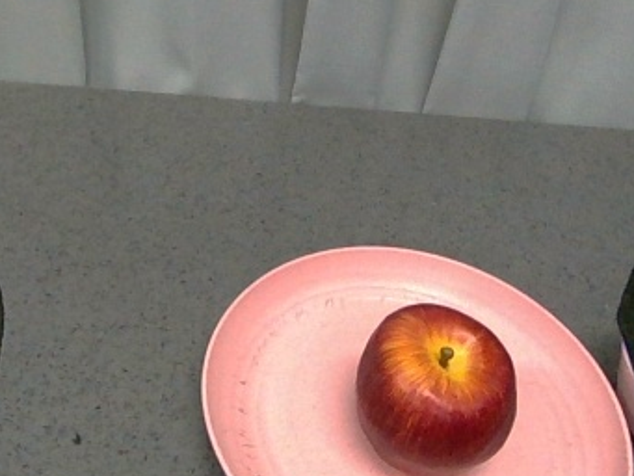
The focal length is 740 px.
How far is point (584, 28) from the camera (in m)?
0.66
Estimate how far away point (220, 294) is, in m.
0.49
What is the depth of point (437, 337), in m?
0.37
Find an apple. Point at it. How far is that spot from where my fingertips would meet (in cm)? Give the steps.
Where the fingertips would meet: pixel (309, 288), depth ~ 10.2 cm
Apple: pixel (435, 380), depth ~ 34.8 cm
Forward = object depth - fingertip depth = 34.8 - 10.2 = 24.6 cm
Right of the fingertips ~ 8.5 cm
Down from the fingertips ~ 8.8 cm
Distance = sqrt(forward**2 + right**2 + down**2) = sqrt(24.6**2 + 8.5**2 + 8.8**2) = 27.5 cm
